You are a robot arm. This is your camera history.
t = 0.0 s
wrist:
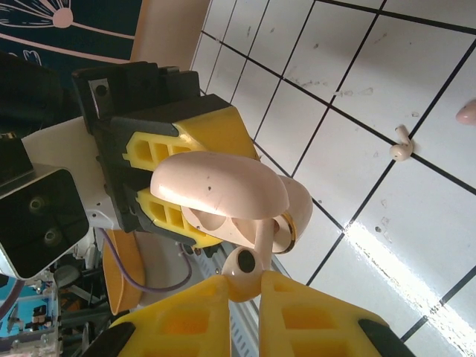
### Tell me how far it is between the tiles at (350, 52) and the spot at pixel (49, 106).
28.9 cm

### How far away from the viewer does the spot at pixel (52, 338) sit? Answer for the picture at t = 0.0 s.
264.2 cm

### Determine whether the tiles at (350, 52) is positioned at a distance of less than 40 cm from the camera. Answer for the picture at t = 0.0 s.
yes

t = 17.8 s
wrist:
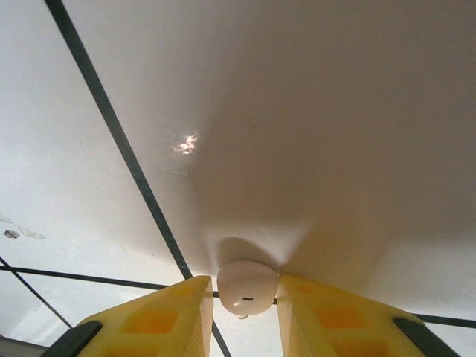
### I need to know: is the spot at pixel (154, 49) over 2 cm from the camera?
yes

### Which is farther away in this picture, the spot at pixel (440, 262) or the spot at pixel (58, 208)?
the spot at pixel (58, 208)

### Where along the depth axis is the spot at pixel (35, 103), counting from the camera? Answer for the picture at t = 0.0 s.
19.3 cm

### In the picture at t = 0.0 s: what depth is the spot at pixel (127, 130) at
13.6 cm

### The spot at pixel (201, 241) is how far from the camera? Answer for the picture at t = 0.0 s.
14.8 cm

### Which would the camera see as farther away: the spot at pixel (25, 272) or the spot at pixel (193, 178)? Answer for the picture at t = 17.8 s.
the spot at pixel (25, 272)

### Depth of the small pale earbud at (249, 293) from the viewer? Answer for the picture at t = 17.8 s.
8.5 cm

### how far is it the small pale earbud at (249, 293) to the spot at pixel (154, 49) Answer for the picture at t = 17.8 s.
6.8 cm

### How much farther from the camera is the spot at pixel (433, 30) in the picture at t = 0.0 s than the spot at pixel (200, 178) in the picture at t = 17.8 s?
17.5 cm

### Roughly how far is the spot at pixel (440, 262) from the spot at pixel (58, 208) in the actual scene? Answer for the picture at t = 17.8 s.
11.3 cm

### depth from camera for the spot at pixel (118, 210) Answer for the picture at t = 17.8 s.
9.0 cm

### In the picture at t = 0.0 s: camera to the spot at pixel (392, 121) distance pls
27.1 cm

